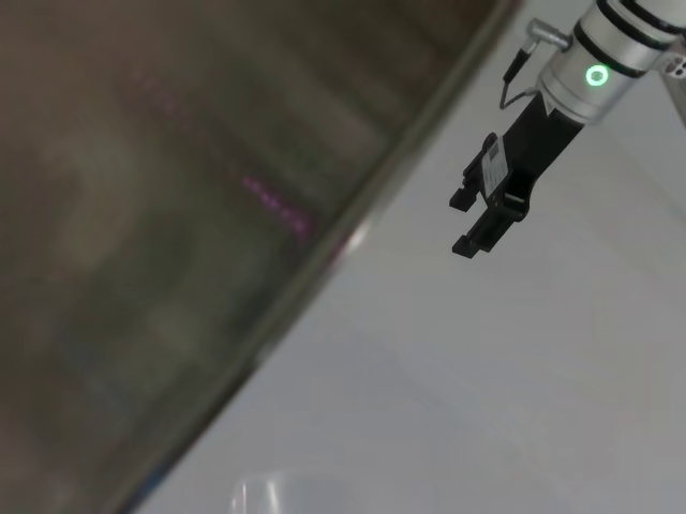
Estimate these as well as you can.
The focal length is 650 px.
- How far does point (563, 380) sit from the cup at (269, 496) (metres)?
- 0.242 m
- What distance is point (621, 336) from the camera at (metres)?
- 0.530 m
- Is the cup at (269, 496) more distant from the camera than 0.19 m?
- yes
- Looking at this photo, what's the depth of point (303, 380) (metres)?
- 0.485 m
